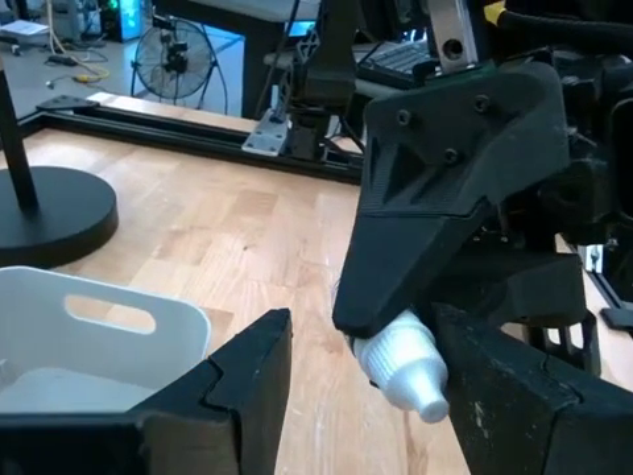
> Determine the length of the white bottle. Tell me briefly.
Along its longest axis, the white bottle measures 0.9 inches.
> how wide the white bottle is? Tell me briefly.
The estimated width of the white bottle is 0.6 inches.
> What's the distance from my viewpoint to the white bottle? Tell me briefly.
Measured from the camera, the white bottle is 3.6 inches away.
